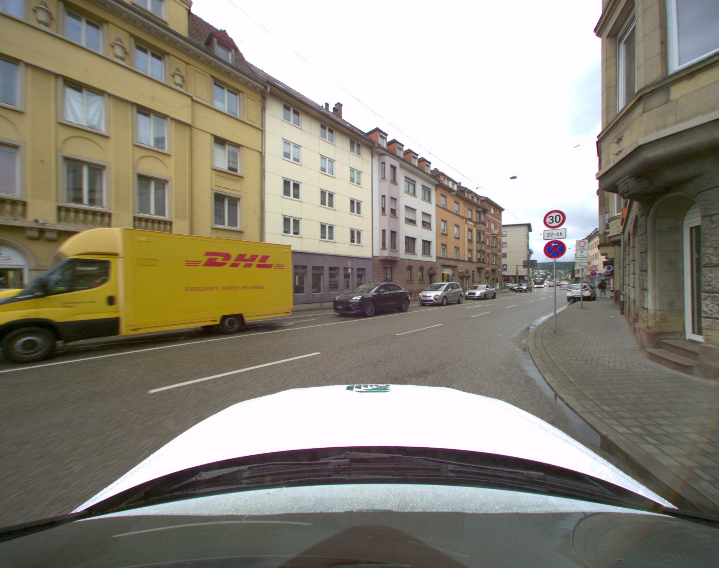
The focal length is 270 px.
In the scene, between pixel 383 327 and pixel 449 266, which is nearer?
pixel 383 327

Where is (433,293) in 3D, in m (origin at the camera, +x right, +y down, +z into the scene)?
(4.69, 0.75, 18.39)

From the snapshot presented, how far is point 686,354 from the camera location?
183 inches

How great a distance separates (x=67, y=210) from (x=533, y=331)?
714 inches

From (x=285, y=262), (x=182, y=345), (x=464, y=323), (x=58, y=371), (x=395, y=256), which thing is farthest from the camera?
(x=395, y=256)

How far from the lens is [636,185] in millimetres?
4866

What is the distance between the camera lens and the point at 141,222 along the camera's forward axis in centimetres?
1279

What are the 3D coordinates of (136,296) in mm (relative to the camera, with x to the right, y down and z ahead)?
(-5404, 318, 6375)

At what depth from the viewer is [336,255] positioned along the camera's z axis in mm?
21788

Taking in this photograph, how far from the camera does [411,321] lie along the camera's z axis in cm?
1102

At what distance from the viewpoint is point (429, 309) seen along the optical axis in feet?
50.6

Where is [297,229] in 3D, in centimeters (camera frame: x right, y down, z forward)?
(-488, -383, 1961)

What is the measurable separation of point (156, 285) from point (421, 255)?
2778cm

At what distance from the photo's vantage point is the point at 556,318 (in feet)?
37.8

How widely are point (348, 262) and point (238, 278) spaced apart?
1252 cm

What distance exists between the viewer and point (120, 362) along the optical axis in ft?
20.2

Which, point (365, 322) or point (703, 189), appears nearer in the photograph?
point (703, 189)

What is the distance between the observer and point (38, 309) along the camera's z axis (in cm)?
533

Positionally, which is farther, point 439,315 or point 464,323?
point 439,315

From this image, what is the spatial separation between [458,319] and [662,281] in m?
6.72

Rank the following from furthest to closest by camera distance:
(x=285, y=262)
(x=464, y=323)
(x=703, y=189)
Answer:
(x=464, y=323) > (x=285, y=262) > (x=703, y=189)

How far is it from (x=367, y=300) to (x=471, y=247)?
3521 cm

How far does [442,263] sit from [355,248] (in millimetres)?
16388
